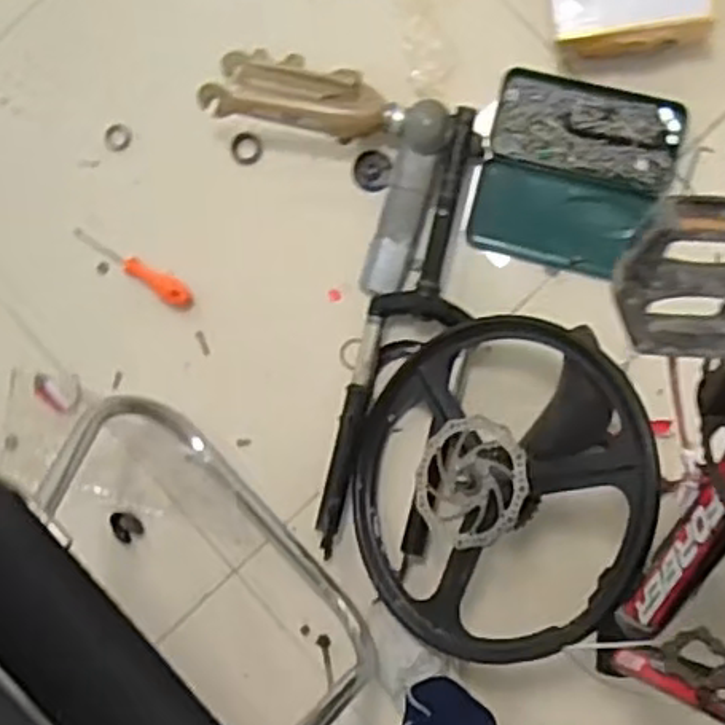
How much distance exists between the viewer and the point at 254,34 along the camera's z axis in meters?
1.36

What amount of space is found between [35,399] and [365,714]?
2.083ft

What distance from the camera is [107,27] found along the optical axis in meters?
1.39

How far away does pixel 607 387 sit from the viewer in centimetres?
105.4

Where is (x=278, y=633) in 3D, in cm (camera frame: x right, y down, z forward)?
(-11.4, 36.8, 127.6)

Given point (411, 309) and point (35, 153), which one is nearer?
point (411, 309)

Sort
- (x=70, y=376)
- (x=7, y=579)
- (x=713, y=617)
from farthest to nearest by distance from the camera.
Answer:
(x=70, y=376), (x=713, y=617), (x=7, y=579)

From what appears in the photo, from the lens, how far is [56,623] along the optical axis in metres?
0.87

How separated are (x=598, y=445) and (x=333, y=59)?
65.7cm

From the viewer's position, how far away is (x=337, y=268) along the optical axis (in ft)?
4.23

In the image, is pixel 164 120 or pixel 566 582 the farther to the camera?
pixel 164 120

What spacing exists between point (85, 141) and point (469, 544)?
2.571ft

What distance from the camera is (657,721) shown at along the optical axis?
3.949 feet

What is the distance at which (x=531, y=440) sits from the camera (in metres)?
1.19

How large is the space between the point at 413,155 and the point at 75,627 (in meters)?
0.72

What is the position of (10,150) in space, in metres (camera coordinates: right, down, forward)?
(-0.502, -0.302, 1.394)

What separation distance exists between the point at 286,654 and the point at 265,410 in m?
0.33

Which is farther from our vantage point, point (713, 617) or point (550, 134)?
point (550, 134)

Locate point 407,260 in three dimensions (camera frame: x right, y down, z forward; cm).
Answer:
(6.1, -13.6, 125.9)

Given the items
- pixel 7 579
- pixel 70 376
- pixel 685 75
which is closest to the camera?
pixel 7 579

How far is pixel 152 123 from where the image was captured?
1362mm

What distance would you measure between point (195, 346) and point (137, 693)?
556 mm

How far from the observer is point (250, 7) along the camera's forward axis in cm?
136.6
